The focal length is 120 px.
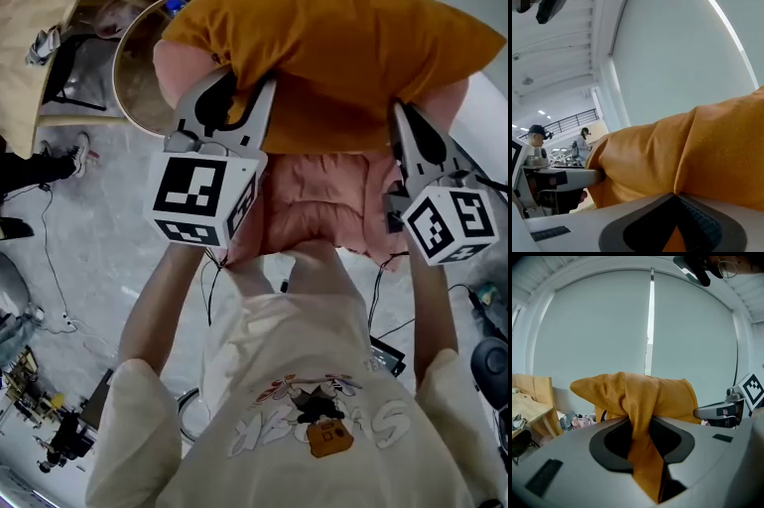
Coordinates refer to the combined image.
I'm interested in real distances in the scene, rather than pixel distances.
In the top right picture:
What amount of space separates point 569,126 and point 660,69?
6.840m

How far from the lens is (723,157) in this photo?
83 millimetres

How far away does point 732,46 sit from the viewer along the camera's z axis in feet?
1.239

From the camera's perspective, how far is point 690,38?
1.865 feet

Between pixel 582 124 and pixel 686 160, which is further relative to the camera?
pixel 582 124

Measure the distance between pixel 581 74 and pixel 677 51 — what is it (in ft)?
9.456

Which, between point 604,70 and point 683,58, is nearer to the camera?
point 683,58

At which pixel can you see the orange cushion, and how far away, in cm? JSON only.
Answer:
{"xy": [698, 152], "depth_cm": 9.3}

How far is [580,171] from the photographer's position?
0.597ft

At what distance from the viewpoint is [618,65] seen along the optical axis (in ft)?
5.969

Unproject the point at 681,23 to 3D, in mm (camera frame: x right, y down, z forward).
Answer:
(214, -647, 589)

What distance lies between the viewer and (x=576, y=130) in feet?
21.549

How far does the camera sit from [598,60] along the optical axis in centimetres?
209.8

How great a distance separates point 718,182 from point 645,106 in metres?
1.320

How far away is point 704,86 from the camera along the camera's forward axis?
1.946 ft

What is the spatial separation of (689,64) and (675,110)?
1.213 feet

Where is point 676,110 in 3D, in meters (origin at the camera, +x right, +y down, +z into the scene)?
(0.291, -0.126, 0.886)

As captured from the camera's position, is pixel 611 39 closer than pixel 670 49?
No
